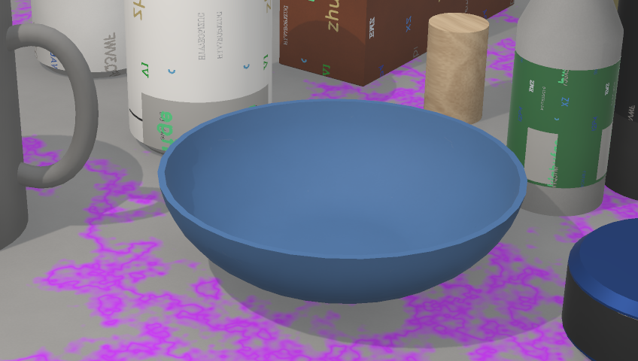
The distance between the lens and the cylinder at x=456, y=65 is 72.9 centimetres.
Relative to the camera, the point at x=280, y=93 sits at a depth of 78.1 centimetres.
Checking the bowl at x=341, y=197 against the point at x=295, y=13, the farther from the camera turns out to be the point at x=295, y=13.
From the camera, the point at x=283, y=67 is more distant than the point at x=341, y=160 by 16.2 centimetres.
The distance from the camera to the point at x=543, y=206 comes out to 65.0 centimetres.
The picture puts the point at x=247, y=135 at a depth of 64.6 centimetres.
